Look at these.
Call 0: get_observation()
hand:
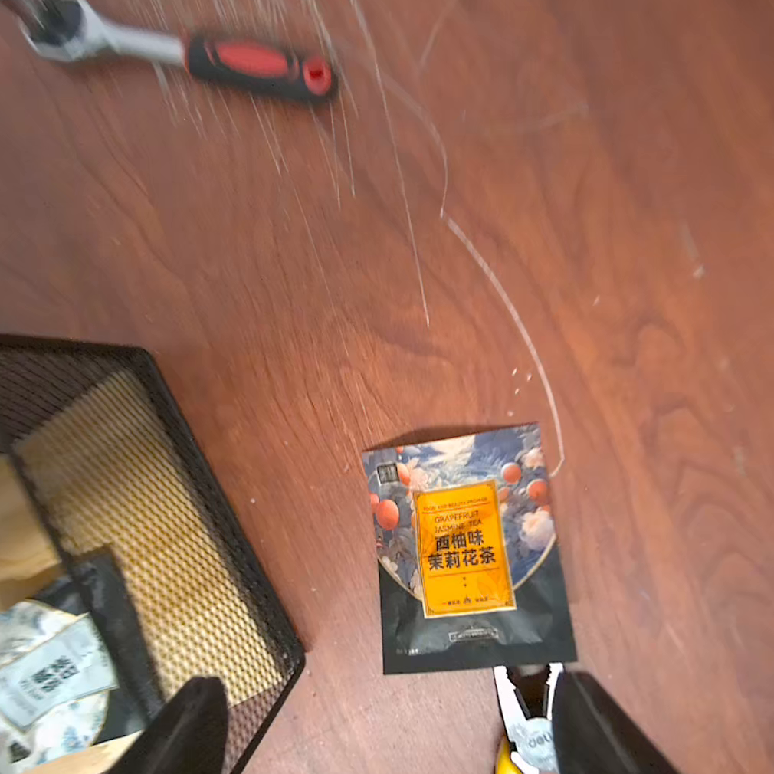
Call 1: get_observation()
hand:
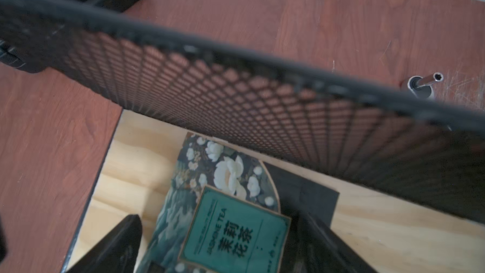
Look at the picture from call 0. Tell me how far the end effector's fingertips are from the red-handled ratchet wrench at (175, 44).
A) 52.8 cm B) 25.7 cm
B
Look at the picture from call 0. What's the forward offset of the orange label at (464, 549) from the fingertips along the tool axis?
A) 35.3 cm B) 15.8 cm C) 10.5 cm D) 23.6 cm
C
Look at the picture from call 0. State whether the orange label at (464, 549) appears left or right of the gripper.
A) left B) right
B
